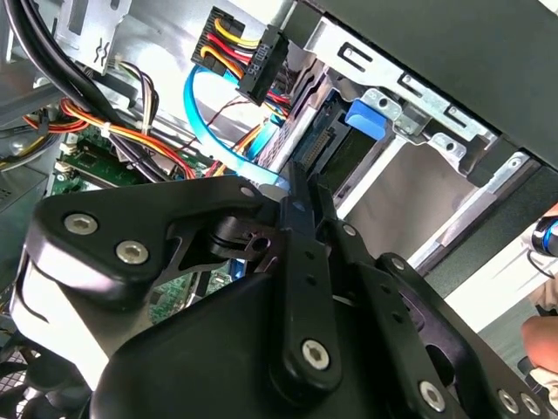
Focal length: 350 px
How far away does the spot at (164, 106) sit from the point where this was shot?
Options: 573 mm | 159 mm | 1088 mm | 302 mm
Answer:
302 mm
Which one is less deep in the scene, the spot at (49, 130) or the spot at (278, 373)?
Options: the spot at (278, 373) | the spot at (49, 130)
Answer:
the spot at (278, 373)
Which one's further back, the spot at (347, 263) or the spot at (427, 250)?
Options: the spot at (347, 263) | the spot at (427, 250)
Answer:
the spot at (427, 250)
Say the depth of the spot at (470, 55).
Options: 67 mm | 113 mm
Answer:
113 mm
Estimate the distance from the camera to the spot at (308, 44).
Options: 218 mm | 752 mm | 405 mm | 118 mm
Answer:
118 mm
